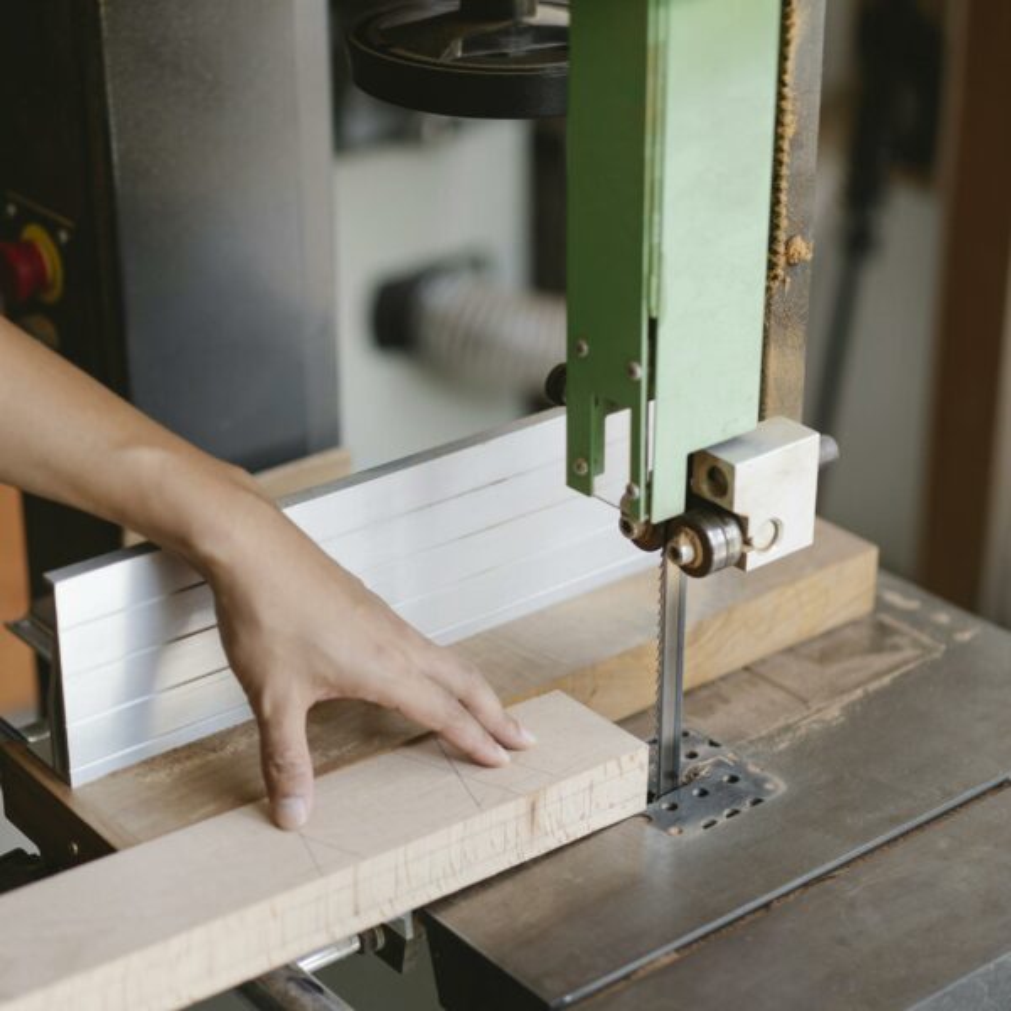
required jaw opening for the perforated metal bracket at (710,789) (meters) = 0.06
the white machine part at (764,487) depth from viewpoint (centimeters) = 150
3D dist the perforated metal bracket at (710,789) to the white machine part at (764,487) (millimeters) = 212
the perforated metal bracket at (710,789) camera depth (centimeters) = 163
